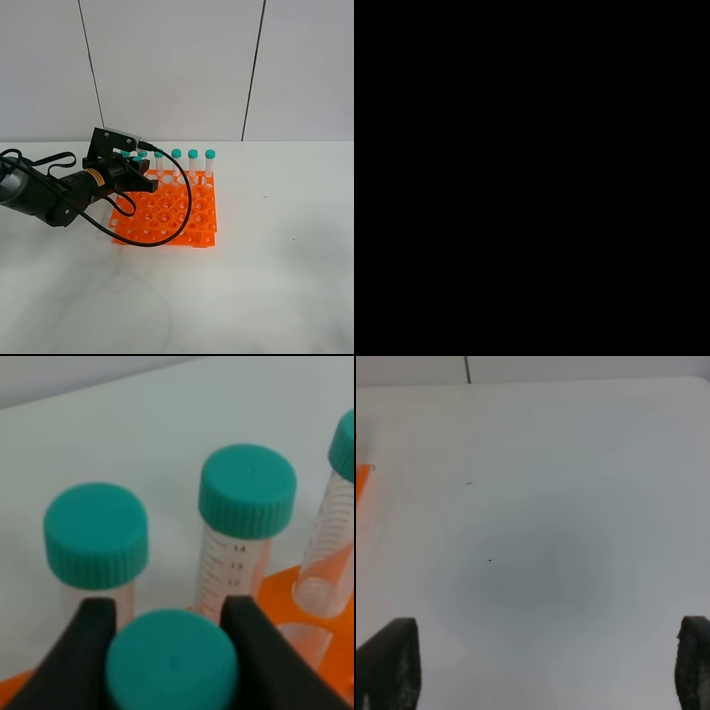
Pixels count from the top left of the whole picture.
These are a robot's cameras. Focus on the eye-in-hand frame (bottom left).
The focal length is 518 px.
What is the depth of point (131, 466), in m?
0.243
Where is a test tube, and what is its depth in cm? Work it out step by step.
Location: (171, 678)
Opposite edges: (105, 672), (237, 672)
Size in the image = 237 − 105 = 132 px
Real size ≈ 2.1 cm
Depth = focal length × real size ÷ size in the image = 518 × 2.1 ÷ 132 = 8.2 cm
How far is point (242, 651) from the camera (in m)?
0.084
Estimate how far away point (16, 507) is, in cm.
22.2
